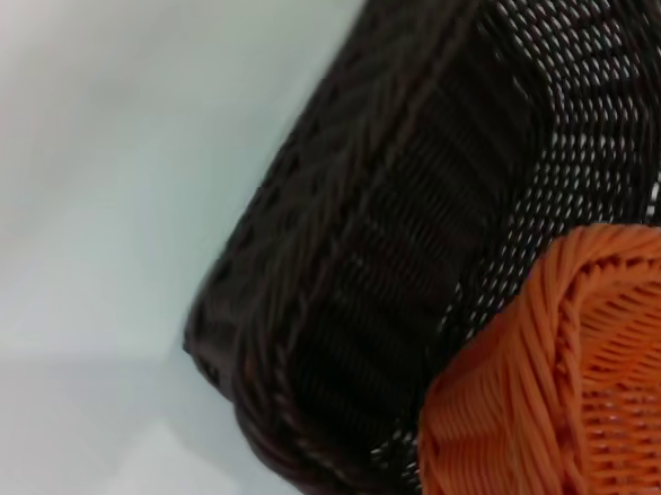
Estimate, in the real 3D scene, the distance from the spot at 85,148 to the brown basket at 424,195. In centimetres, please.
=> 17.9 centimetres.
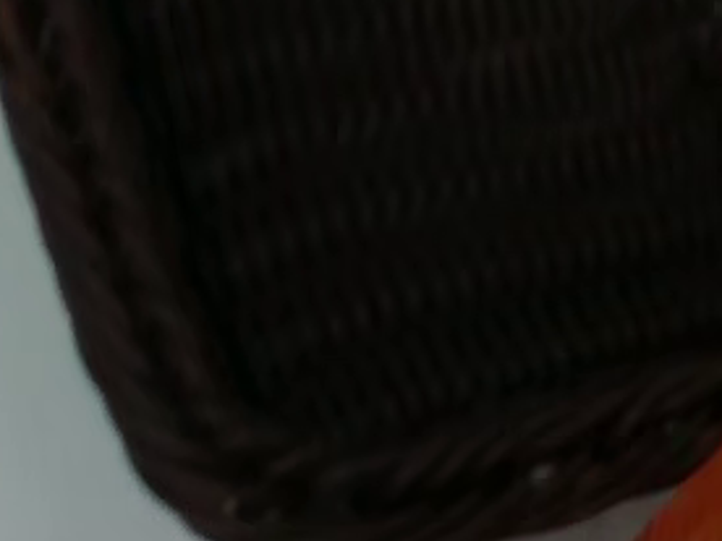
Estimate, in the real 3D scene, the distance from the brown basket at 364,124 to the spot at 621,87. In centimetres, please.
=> 6.1 centimetres.
